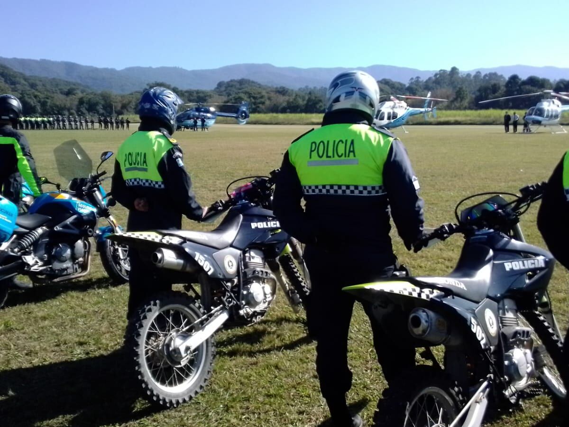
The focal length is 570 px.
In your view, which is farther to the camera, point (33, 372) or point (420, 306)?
point (33, 372)

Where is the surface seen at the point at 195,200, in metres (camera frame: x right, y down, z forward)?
(-0.65, -0.09, 4.13)

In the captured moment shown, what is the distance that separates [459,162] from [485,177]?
454 centimetres

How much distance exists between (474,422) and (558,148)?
27832 mm

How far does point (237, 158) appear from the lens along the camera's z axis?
71.1ft

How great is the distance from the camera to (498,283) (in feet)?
9.75

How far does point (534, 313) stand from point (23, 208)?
5.71 metres

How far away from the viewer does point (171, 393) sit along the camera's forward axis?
142 inches

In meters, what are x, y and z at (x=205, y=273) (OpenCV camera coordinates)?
(-0.53, 0.40, 3.82)

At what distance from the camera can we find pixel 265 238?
168 inches

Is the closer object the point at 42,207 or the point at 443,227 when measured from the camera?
the point at 443,227

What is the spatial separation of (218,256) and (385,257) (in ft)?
4.54

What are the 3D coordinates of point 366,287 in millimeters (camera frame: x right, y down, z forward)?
(356, 322, 2514)

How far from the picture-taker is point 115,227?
6.32 m

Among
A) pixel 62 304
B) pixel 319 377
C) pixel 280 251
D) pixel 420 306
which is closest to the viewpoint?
pixel 420 306

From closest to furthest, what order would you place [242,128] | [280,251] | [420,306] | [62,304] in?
[420,306], [280,251], [62,304], [242,128]

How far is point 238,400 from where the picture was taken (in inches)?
150

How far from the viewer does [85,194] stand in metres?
6.19

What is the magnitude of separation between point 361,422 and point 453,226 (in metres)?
1.26

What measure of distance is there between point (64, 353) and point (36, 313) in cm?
108

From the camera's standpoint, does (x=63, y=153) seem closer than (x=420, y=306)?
No

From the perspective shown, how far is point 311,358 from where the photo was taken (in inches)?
175

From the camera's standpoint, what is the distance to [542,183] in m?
3.32
